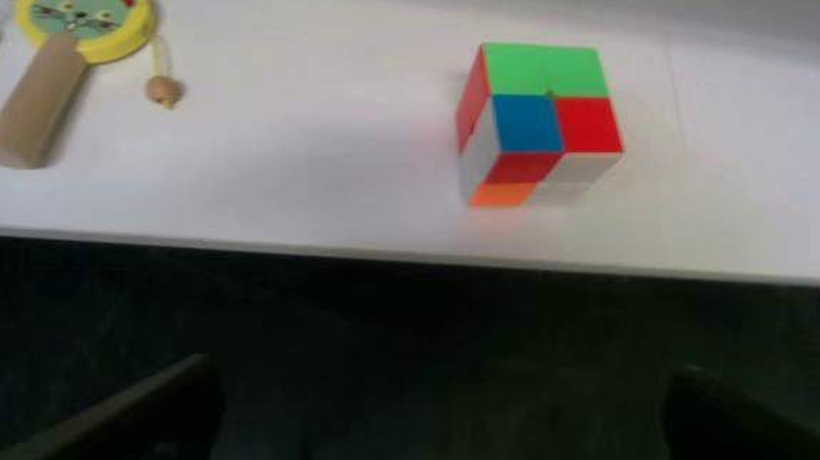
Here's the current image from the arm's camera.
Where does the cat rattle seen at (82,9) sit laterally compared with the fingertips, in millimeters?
158 mm left

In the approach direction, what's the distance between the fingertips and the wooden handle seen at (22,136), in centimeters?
~9.3 cm

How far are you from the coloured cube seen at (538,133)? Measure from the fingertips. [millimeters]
~99 mm

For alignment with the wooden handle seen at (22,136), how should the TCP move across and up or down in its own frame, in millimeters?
160 mm left; 21 mm up

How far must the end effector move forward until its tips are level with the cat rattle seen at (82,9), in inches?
~5.6 in

